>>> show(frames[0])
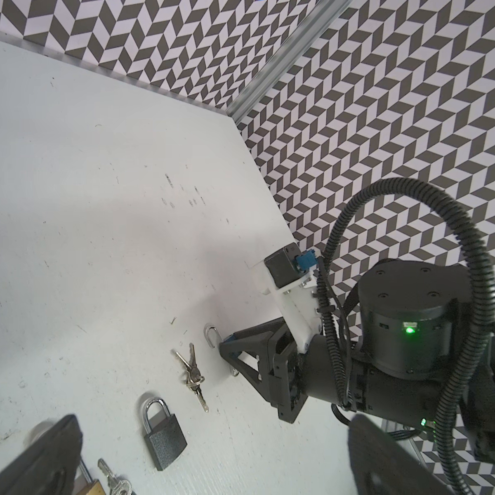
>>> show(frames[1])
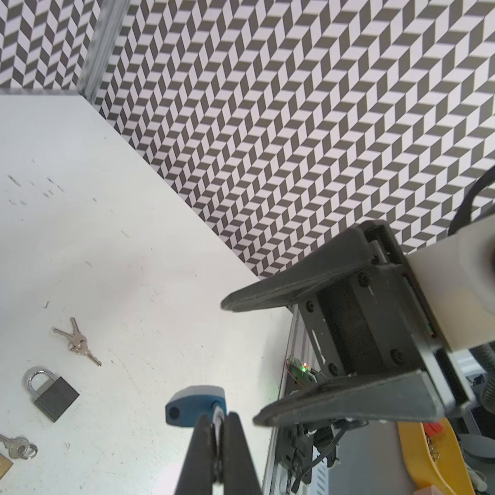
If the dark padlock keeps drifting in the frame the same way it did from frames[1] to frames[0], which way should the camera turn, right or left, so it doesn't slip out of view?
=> Right
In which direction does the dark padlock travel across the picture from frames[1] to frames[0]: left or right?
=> Right
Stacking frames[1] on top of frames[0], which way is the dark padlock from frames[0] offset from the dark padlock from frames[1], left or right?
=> Right
